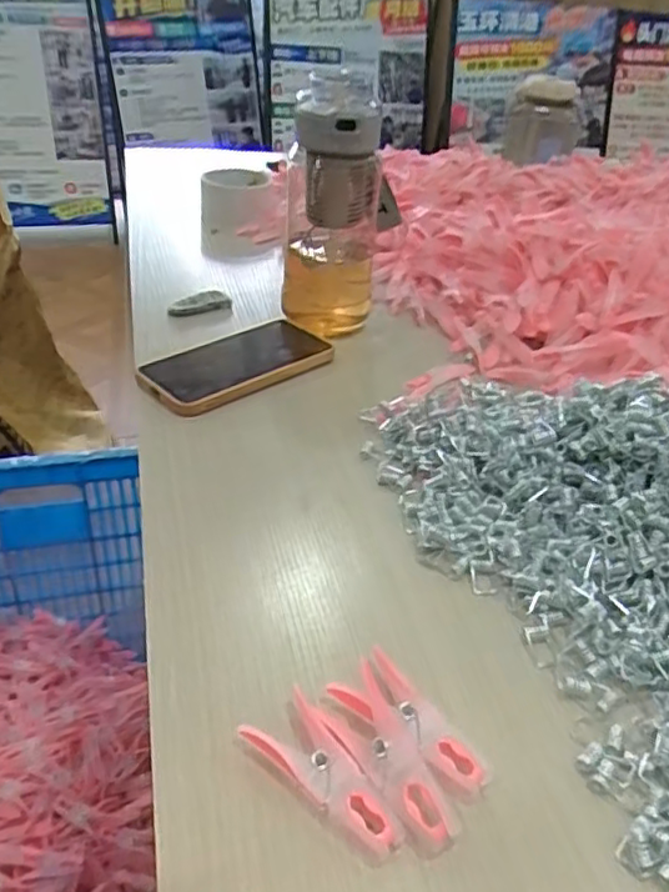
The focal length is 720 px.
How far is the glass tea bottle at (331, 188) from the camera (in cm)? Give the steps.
Edge pixels: (338, 68), (326, 339)
True size ~ 23.2 cm
Size in pixels = sqrt((338 - 326)**2 + (339 - 68)**2) = 271 px
Distance = focal length * true size / size in pixels = 720 * 23.2 / 271 = 61.6 cm
